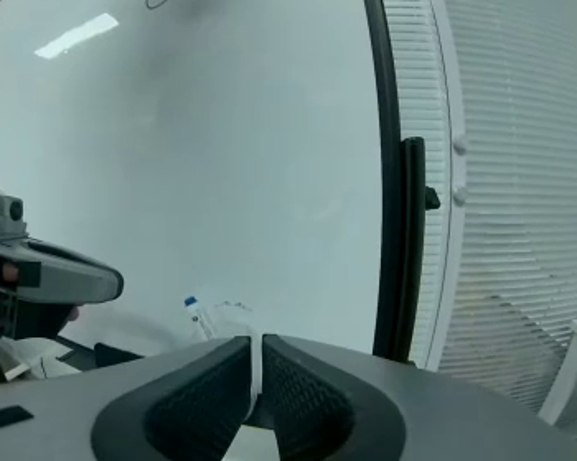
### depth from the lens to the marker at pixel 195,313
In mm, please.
around 296 mm

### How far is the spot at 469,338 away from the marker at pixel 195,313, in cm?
around 64.0 cm

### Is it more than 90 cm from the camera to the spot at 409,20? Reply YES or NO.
NO

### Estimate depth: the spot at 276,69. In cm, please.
around 23.1 cm

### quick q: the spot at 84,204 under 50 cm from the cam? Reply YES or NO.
YES

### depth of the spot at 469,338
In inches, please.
around 21.2 in

